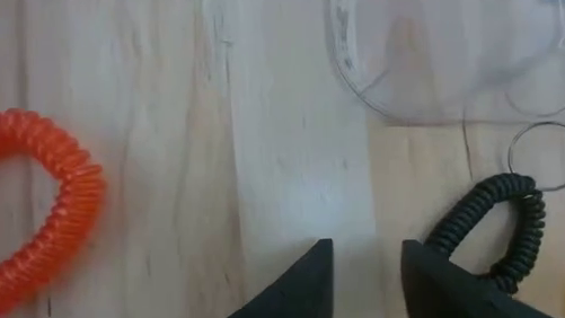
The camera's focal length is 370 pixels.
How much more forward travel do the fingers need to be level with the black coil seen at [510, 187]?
That'd be 3cm.
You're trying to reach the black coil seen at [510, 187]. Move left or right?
Right, as far as I can tell.
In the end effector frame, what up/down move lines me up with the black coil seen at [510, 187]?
1cm up in the wrist view.
